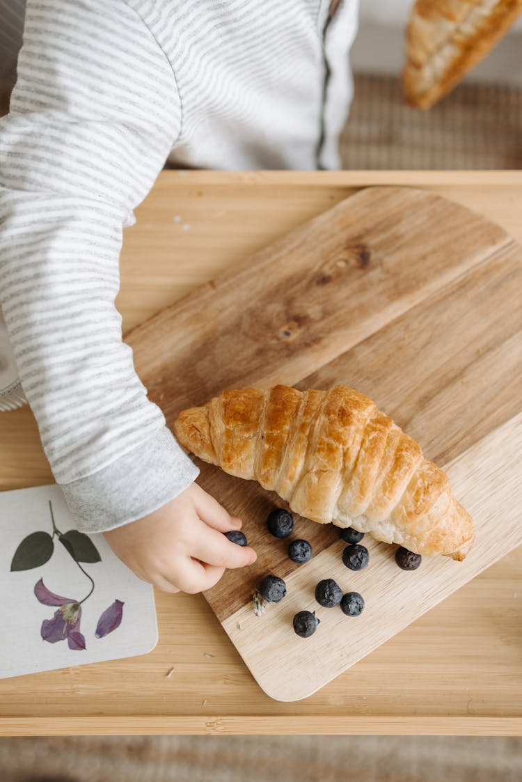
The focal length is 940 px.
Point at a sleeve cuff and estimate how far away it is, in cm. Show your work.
Location: (131, 484)
Opposite edges: (74, 514), (186, 456)
Apparent size = sqrt((186 - 74)^2 + (514 - 456)^2) = 126 px
True size: about 6.1 cm
Depth = focal length * true size / apparent size = 940 * 6.1 / 126 = 45.5 cm
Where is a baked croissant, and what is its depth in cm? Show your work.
Location: (330, 463)
Opposite edges: (188, 409), (471, 524)
Apparent size = sqrt((471 - 188)^2 + (524 - 409)^2) = 305 px
True size: about 15.0 cm
Depth = focal length * true size / apparent size = 940 * 15.0 / 305 = 46.2 cm
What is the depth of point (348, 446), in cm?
45.2
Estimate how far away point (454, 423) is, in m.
0.499
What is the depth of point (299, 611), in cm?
47.7
